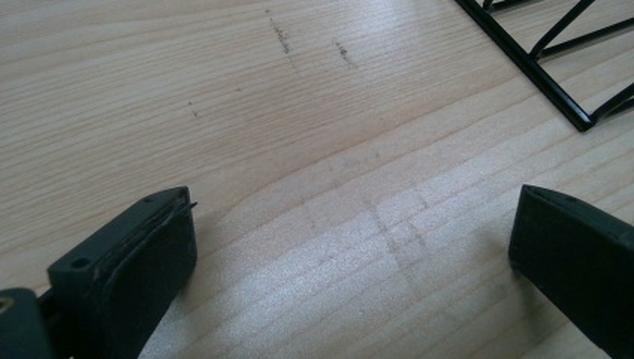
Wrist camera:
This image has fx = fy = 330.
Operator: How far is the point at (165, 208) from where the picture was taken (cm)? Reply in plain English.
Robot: The depth of the point at (165, 208) is 7.4 centimetres.
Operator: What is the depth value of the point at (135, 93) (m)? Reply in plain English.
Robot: The point at (135, 93) lies at roughly 0.129 metres from the camera.
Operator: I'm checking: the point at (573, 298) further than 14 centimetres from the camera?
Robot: no
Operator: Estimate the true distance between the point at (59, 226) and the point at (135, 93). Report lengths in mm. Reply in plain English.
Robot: The point at (59, 226) and the point at (135, 93) are 57 millimetres apart.
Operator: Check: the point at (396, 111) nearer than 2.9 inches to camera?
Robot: no
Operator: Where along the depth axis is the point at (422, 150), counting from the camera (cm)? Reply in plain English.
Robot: The camera sees the point at (422, 150) at a depth of 11.5 centimetres.
